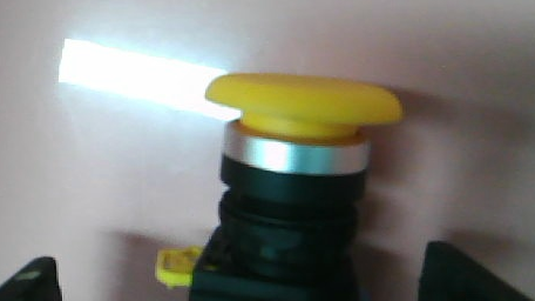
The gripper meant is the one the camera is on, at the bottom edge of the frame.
### fingertips—the yellow cap at (283, 106) distance? Measure in inches. Answer in a sentence.
The fingertips are 1.5 in from the yellow cap at (283, 106).

